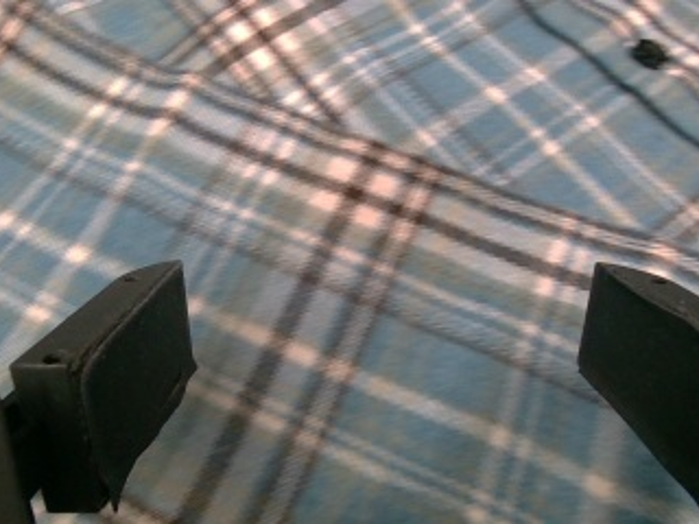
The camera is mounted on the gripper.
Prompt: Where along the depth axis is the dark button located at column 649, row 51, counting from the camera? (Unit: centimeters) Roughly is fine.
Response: approx. 15 cm

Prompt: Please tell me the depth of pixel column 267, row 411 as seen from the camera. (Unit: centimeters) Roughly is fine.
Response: approx. 10 cm

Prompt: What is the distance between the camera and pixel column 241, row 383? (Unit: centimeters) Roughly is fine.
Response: approx. 11 cm

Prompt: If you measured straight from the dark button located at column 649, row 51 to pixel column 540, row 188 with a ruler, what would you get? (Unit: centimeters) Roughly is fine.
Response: approx. 7 cm

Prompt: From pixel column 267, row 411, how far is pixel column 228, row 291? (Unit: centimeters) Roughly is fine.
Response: approx. 3 cm

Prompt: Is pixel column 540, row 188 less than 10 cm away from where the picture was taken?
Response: no

